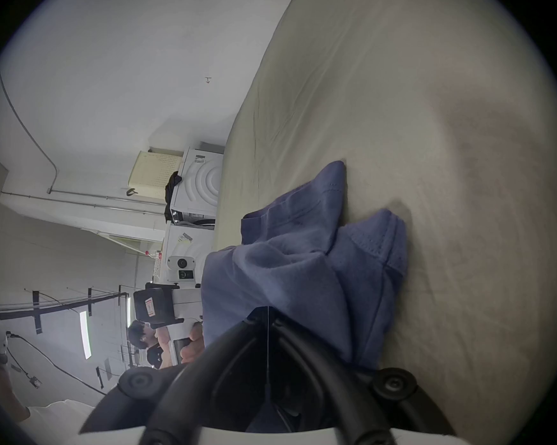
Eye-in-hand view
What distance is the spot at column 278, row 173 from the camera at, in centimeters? 19.4 cm
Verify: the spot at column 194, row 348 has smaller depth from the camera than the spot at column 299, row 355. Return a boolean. false
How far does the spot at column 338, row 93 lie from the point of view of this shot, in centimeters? 10.5 cm
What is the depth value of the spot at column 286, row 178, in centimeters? 17.3 cm
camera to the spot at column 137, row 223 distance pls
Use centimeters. 170.0 cm
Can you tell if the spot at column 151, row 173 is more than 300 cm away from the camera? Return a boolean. false
